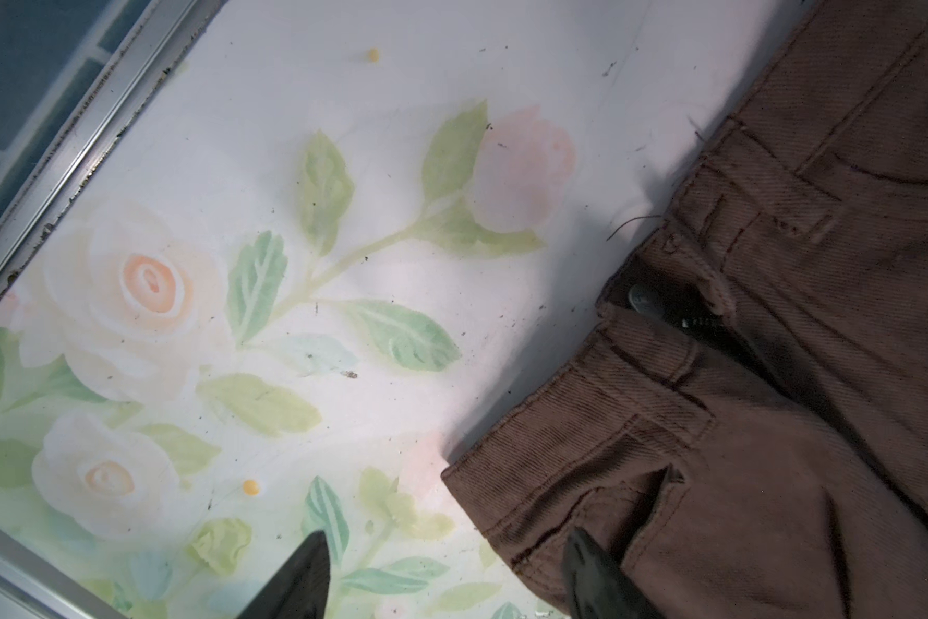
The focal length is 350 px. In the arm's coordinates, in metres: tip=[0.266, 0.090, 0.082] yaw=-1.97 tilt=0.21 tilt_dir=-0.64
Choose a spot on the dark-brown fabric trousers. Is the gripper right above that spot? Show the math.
Dark-brown fabric trousers: pixel (766, 484)
Going straight down, the gripper lands at: (435, 404)
Error right in the image ≈ 0.144 m
Error up in the image ≈ -0.026 m
Image right, in the arm's axes = (cos(yaw), sin(yaw)) = (cos(-1.97), sin(-1.97)) = (-0.389, -0.921)
Image up, in the arm's axes = (-sin(yaw), cos(yaw)) = (0.921, -0.389)
Move = error right * image right + error up * image up = 0.144 * (-0.389, -0.921) + (-0.026) * (0.921, -0.389) = (-0.080, -0.123) m
Target = tip + move = (0.266, 0.090) + (-0.080, -0.123) = (0.186, -0.033) m
Length of the move = sqrt((-0.080)^2 + (-0.123)^2) = 0.147 m
Lined up (within 0.02 m)? 0.147 >= 0.02, so no
